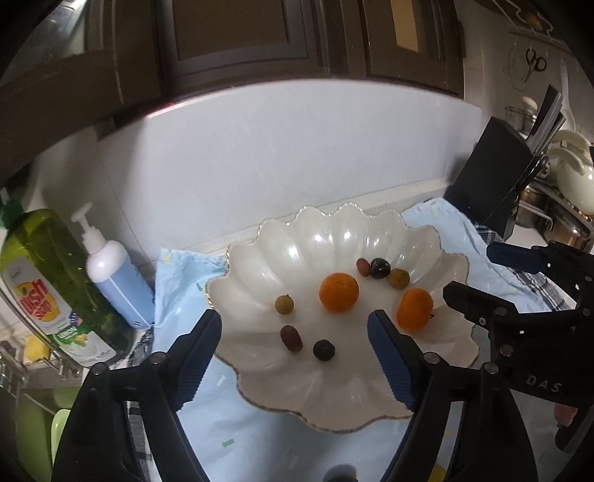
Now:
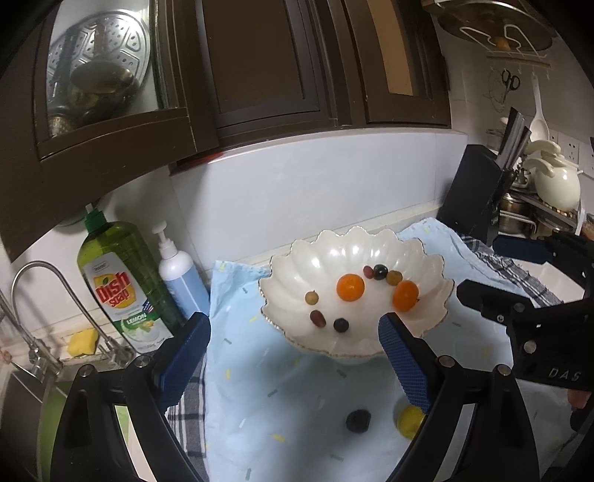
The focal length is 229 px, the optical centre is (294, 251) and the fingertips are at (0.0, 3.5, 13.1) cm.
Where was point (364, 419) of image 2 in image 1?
out of view
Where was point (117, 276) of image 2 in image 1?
[34, 285]
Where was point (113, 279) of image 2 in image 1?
[30, 288]
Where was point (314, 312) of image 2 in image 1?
[286, 329]
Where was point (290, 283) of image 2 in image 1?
[255, 283]
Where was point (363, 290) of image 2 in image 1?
[356, 296]
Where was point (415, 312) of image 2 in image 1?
[428, 333]
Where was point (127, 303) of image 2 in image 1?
[52, 315]
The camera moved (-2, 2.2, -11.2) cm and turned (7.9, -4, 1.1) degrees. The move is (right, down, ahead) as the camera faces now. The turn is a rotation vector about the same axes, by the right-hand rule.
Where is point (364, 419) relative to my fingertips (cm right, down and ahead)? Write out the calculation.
Same point in image 1: out of view, so can't triangulate
Depth ≈ 18.1 cm
Right of the camera ≈ 7.2 cm
Down from the camera ≈ 17.3 cm
From the fingertips = (right, down, depth) - fingertips = (7.2, 17.3, 18.1) - (0.0, 3.5, 13.1) = (7.2, 13.8, 5.0) cm
Would closing now pinch that exact spot? no
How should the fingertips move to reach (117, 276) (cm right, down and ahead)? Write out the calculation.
Same point in image 1: (34, 285)
Lens distortion: too large to triangulate
Depth ≈ 23.3 cm
Right of the camera ≈ -23.2 cm
Down from the camera ≈ 3.3 cm
From the fingertips = (right, down, depth) - fingertips = (-23.2, 3.3, 23.3) - (0.0, 3.5, 13.1) = (-23.2, -0.2, 10.2) cm
Would closing now pinch that exact spot? no
